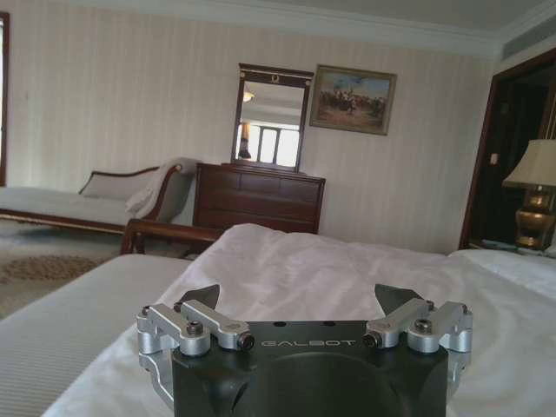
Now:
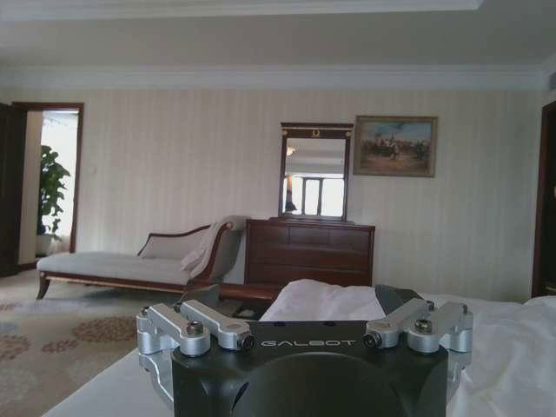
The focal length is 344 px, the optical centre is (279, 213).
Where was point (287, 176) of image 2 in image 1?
[243, 123]
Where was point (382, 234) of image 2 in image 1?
[332, 187]
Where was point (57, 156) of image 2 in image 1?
out of view
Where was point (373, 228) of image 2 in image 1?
[323, 180]
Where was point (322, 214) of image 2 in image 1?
[276, 163]
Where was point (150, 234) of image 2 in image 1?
[93, 172]
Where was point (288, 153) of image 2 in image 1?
[246, 98]
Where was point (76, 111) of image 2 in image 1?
[2, 23]
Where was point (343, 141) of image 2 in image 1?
[302, 90]
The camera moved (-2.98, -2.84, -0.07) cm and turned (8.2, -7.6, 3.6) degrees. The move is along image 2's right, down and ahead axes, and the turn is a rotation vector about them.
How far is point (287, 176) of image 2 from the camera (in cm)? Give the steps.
In image 1: (243, 123)
Lens distortion: small
Without the rotation = (243, 123) rotated by (-8.2, 7.6, -3.6) degrees = (285, 175)
Parallax in x = 285 − 287 = -2 px, too small to triangulate
Depth by eye ≈ 360.1 cm
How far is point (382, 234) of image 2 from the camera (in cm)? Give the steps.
In image 1: (332, 187)
Lens distortion: small
Without the rotation = (332, 187) rotated by (-8.2, 7.6, -3.6) degrees = (380, 231)
Parallax in y = 231 − 234 = -3 px, too small to triangulate
Depth by eye ≈ 348.9 cm
